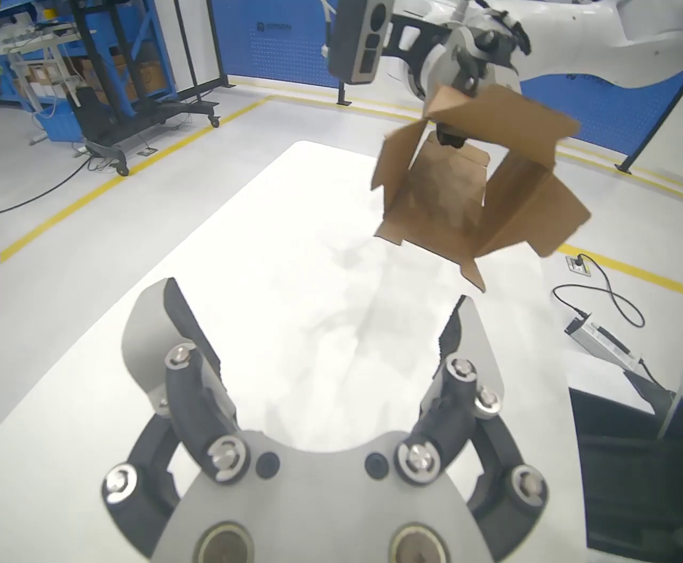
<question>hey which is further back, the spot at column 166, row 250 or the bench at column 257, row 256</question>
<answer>The spot at column 166, row 250.</answer>
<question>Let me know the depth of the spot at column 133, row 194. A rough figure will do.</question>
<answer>153 centimetres.</answer>
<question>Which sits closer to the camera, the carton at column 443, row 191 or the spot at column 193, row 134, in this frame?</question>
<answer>The carton at column 443, row 191.</answer>
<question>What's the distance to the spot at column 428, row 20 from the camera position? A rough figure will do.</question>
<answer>23 centimetres.</answer>
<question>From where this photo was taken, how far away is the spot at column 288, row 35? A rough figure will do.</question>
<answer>245 centimetres.</answer>
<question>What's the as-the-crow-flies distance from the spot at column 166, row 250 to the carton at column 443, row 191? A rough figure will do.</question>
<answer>135 centimetres.</answer>
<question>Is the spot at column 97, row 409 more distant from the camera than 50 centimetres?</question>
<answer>No.</answer>
